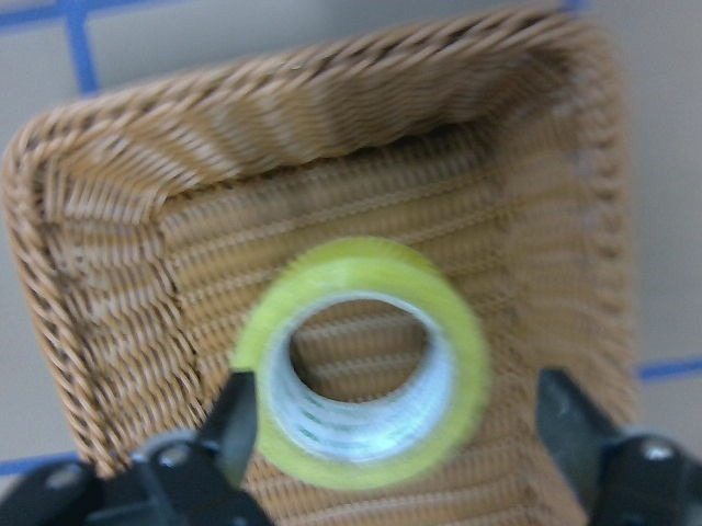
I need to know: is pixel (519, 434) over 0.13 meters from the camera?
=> Yes
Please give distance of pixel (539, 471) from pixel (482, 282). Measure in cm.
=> Approx. 11.1 centimeters
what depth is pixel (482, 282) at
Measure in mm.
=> Approx. 260 millimeters
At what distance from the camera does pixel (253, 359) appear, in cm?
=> Approx. 22.2 centimeters
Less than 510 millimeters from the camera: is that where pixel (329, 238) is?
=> Yes
